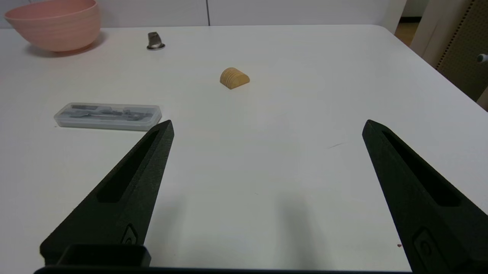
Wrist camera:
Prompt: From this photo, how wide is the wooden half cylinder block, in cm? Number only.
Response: 3.4

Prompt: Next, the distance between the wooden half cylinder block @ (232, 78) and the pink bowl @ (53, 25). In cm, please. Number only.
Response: 32.3

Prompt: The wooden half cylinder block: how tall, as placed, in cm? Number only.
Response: 2.0

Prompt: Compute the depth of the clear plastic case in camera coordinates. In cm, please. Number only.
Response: 30.5

